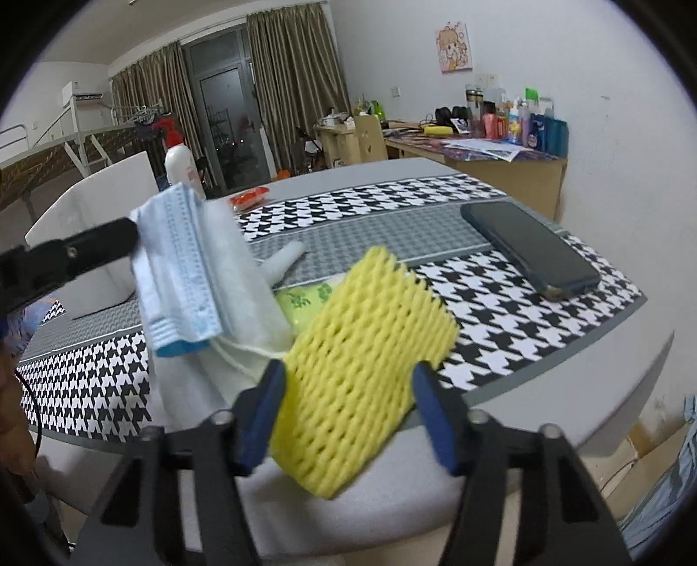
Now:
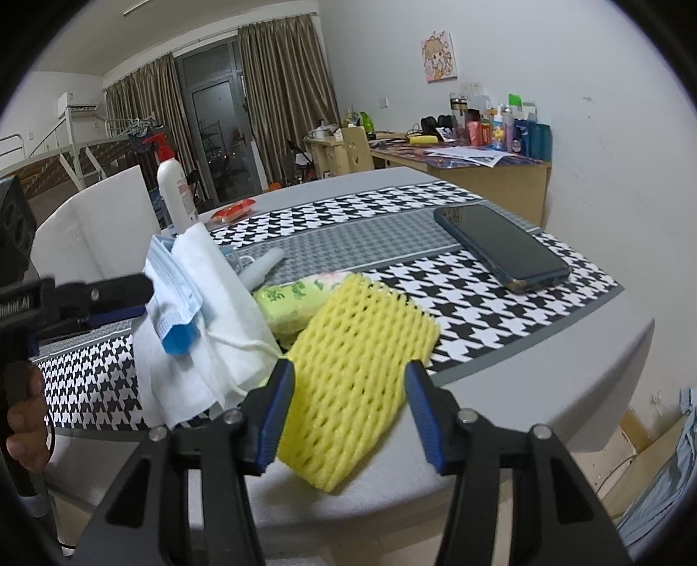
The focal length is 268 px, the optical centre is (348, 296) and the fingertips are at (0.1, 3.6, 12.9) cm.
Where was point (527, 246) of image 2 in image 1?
[557, 249]
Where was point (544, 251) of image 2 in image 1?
[574, 256]
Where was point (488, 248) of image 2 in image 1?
[521, 250]
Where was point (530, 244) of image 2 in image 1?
[560, 248]
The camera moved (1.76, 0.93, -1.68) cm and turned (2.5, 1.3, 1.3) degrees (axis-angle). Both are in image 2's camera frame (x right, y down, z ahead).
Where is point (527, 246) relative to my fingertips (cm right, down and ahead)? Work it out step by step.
In image 1: (557, 249)
Lens distortion: too large to triangulate
Estimated depth ≈ 21.0 cm
Right of the camera ≈ 17.0 cm
Down from the camera ≈ -4.8 cm
Offset = (right, down, depth) − fingertips = (17.0, -4.8, 21.0) − (0.1, 3.6, 12.9) = (16.9, -8.4, 8.1) cm
If I closed now, would that point be between the fingertips? no
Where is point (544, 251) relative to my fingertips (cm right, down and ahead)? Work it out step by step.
In image 1: (574, 256)
Lens distortion: too large to triangulate
Estimated depth ≈ 19.9 cm
Right of the camera ≈ 18.3 cm
Down from the camera ≈ -4.2 cm
Offset = (right, down, depth) − fingertips = (18.3, -4.2, 19.9) − (0.1, 3.6, 12.9) = (18.2, -7.8, 7.0) cm
If I closed now, would that point be between the fingertips? no
